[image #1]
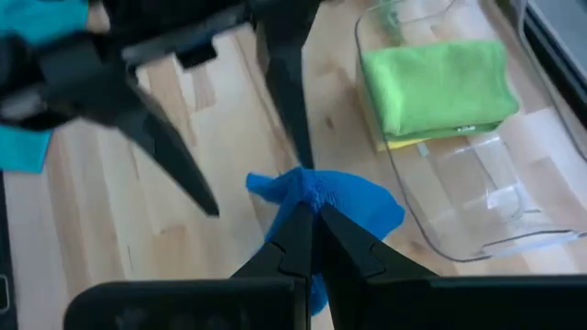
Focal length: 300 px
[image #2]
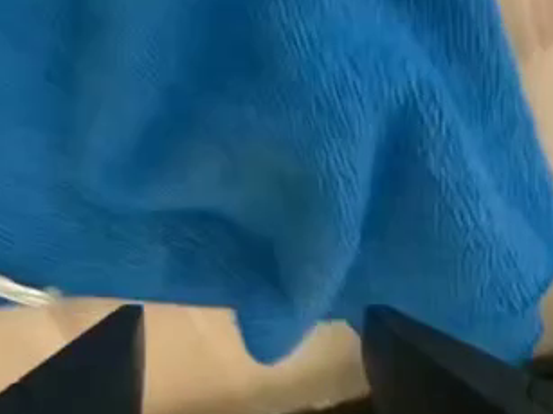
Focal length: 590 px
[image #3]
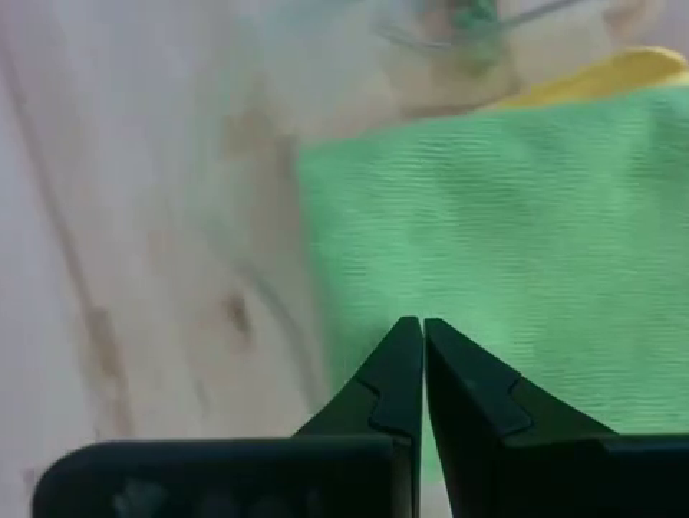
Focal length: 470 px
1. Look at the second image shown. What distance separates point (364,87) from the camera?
12.8 cm
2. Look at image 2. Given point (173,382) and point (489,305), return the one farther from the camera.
point (173,382)
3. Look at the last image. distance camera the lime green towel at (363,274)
13.1 cm
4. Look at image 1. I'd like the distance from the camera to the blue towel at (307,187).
11.0 cm
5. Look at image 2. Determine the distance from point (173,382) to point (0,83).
10.3 cm
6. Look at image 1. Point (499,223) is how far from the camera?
33.7 cm
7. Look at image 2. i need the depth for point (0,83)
14.7 cm
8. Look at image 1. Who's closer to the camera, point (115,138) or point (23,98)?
point (23,98)
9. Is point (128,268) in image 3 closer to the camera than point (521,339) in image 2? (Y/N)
N
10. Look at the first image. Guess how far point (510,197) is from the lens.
34.3 cm
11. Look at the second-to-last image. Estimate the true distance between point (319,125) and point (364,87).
1.2 cm
